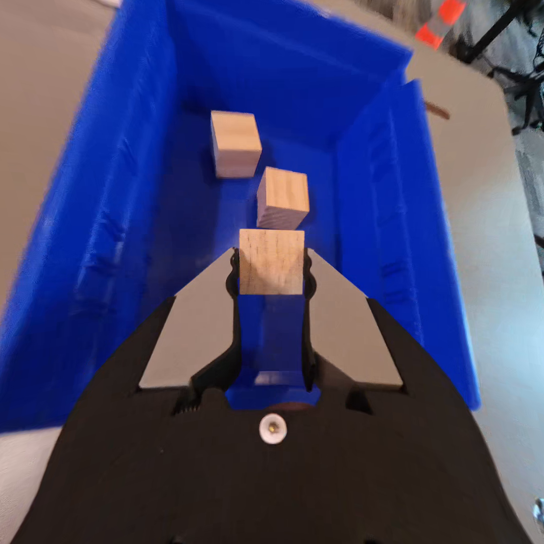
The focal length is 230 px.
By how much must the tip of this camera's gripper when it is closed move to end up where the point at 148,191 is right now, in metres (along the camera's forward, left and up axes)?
(0.025, 0.095, 0.048)

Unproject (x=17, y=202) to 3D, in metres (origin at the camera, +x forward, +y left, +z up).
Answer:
(0.175, 0.195, 0.053)

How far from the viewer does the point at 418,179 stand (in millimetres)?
174

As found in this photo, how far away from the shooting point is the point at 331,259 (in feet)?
0.79

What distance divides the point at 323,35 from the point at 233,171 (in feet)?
0.43

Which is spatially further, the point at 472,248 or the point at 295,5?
the point at 472,248

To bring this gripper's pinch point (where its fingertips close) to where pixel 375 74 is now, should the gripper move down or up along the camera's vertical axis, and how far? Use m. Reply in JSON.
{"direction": "up", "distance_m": 0.171}

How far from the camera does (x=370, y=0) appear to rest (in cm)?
190.3

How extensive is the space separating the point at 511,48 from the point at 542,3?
5.427ft

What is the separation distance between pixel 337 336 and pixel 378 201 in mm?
174

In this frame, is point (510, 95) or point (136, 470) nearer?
point (136, 470)

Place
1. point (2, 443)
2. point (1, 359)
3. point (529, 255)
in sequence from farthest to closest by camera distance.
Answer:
1. point (529, 255)
2. point (2, 443)
3. point (1, 359)

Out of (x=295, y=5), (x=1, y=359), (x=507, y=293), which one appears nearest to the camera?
(x=1, y=359)

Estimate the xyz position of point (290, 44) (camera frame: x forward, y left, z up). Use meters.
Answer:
(0.197, -0.016, 0.196)

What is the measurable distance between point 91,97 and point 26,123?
6.07 inches

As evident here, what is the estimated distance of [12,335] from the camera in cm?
7.7

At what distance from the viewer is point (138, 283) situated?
17.3cm

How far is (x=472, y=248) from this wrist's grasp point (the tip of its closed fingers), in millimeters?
316

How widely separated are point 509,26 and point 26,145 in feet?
15.39

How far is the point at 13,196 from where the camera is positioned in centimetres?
17.6

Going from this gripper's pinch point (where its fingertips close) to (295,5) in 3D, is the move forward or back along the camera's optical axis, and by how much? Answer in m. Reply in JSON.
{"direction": "forward", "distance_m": 0.022}

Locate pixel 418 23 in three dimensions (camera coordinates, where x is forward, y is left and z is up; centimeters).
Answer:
(204.7, -131.8, 222.7)

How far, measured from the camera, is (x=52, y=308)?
0.09 meters

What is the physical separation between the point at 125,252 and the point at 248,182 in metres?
0.14

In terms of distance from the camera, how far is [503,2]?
109.78 inches

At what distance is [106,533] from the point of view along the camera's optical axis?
0.121 ft

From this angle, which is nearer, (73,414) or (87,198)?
(73,414)
